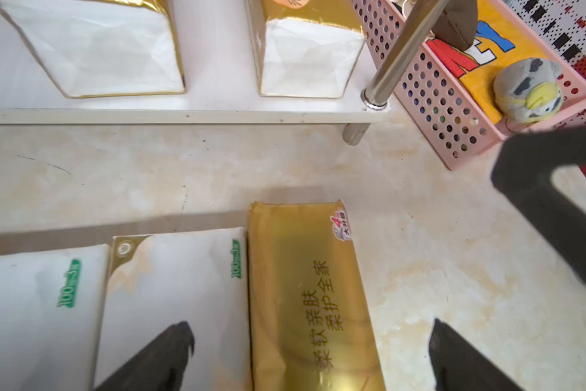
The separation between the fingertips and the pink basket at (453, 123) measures thirteen inches.
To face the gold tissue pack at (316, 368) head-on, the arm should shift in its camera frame down.
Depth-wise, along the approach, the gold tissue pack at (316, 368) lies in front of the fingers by one inch.
